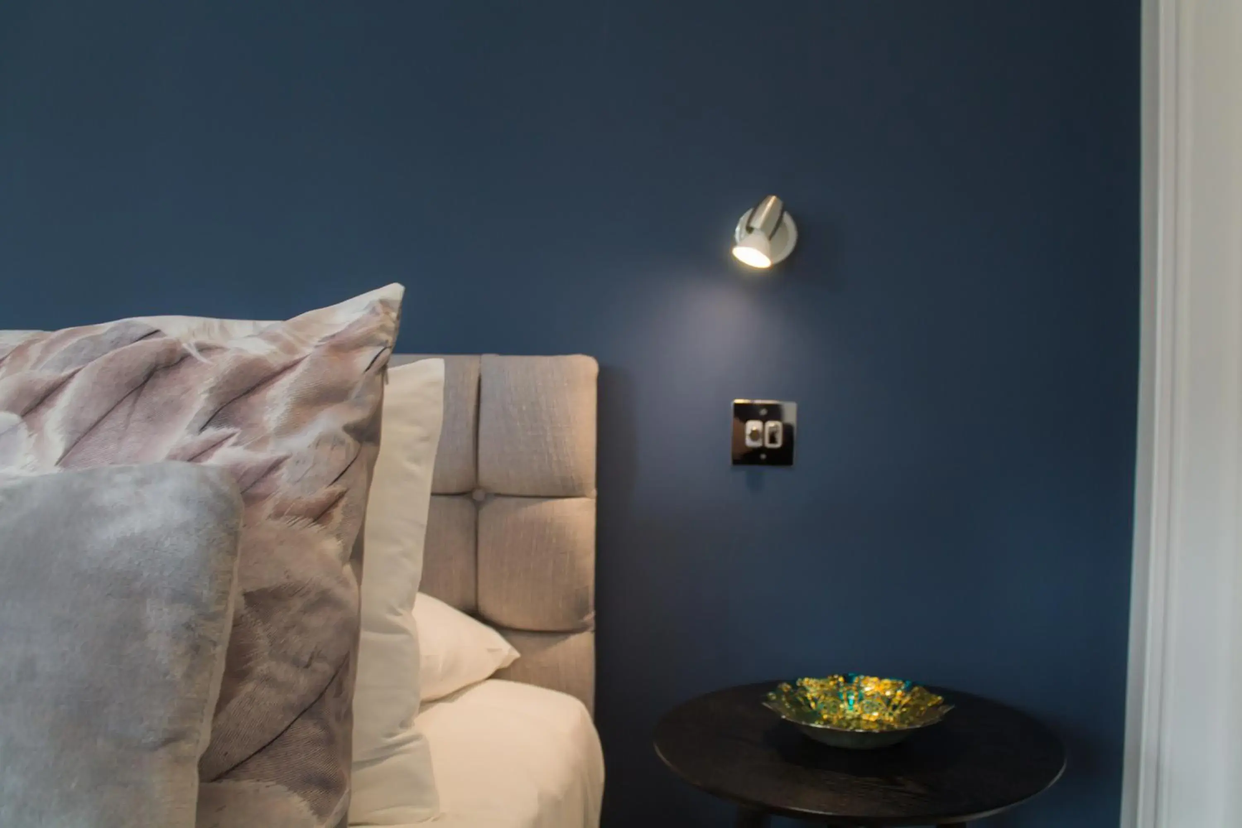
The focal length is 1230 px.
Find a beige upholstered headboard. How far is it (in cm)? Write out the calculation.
Pixel: (521, 508)
Edge pixels: (503, 357), (538, 684)
Size in the image = sqrt((538 - 503)^2 + (684 - 357)^2) = 329 px
Real size: about 48.3 cm
Distance = focal length * real size / size in the image = 1230 * 48.3 / 329 = 180.6 cm
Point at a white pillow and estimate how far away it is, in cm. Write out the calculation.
Pixel: (456, 648)
Edge pixels: (414, 612), (489, 675)
Size in the image = sqrt((489 - 414)^2 + (675 - 612)^2) = 98 px
Real size: about 13.2 cm
Distance = focal length * real size / size in the image = 1230 * 13.2 / 98 = 165.7 cm
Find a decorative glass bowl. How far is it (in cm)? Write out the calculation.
Pixel: (856, 708)
Edge pixels: (764, 705), (948, 710)
Size in the image = sqrt((948 - 764)^2 + (710 - 705)^2) = 184 px
Real size: about 24.4 cm
Distance = focal length * real size / size in the image = 1230 * 24.4 / 184 = 163.1 cm
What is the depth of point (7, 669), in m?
0.954
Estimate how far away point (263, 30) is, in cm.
195.9
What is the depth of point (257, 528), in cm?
109.8
